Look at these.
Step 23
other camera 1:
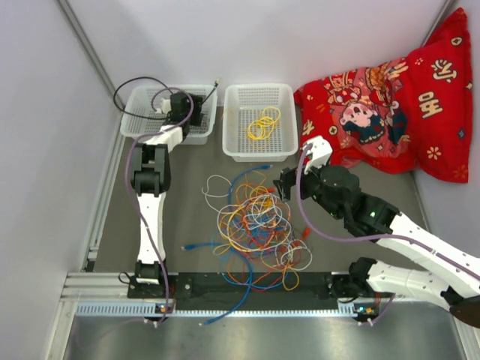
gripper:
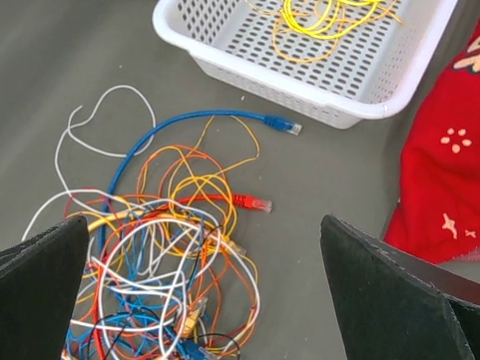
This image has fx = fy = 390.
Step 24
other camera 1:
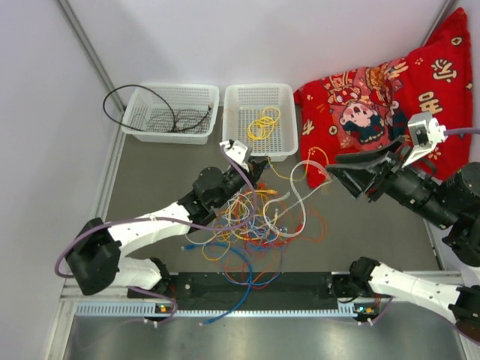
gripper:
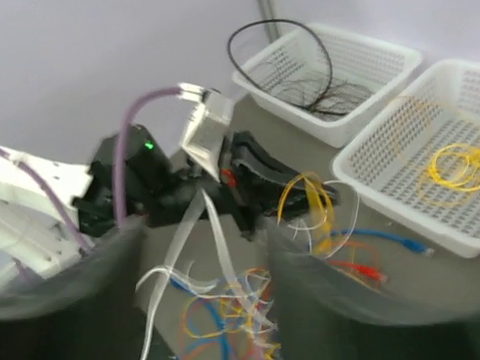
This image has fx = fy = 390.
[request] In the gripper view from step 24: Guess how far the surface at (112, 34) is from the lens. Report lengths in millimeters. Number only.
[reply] 821
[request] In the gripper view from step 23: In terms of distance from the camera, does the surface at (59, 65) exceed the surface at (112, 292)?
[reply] yep
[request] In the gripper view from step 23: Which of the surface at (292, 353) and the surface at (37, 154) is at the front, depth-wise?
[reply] surface at (292, 353)
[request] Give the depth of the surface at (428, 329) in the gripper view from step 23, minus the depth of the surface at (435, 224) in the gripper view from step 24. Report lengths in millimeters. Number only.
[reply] -454
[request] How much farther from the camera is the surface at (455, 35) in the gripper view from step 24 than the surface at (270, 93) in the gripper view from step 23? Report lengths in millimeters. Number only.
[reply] 301
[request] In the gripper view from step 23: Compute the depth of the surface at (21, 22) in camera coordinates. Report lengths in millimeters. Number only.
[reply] 534
